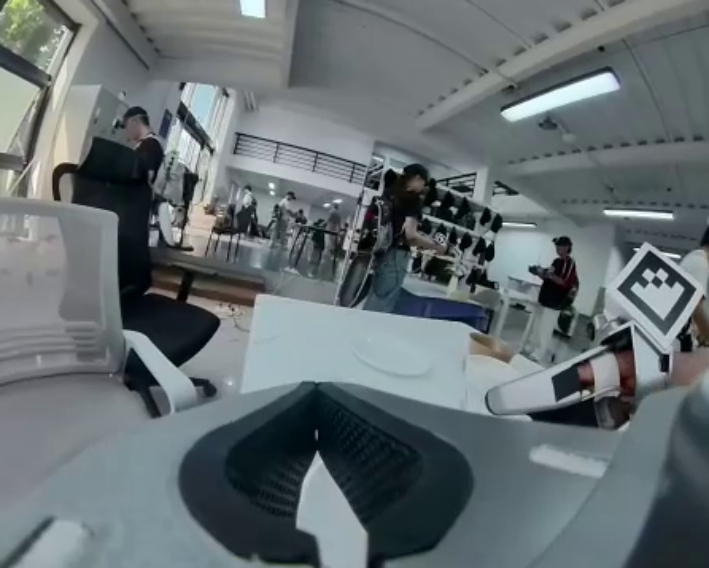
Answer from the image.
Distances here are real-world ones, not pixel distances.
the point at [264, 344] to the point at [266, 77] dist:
3.379 m
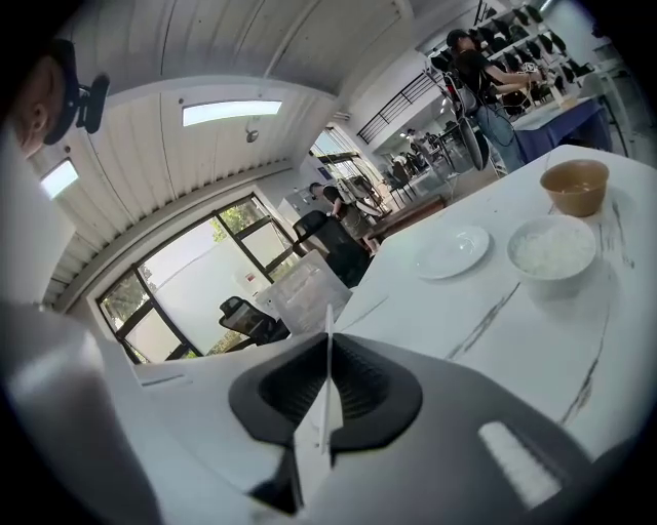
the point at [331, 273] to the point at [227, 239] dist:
2.516 m
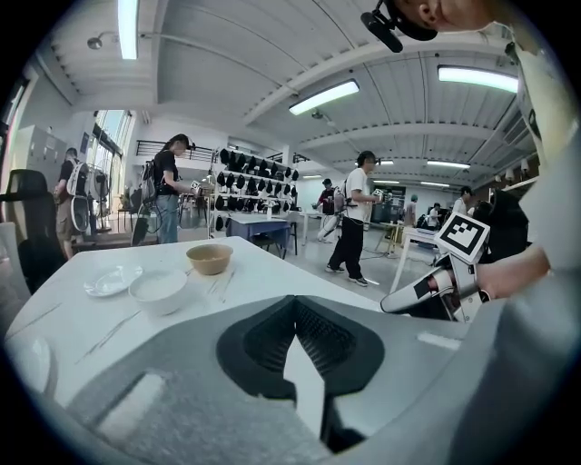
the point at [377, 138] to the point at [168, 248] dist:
4.355 m
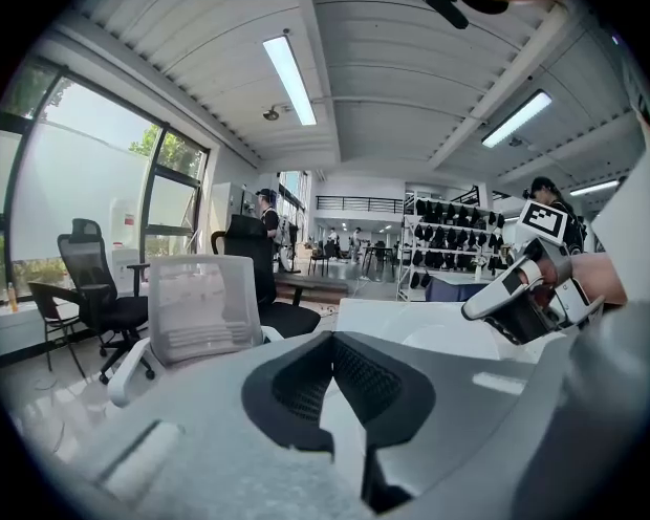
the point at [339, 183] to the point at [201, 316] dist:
4.974 m
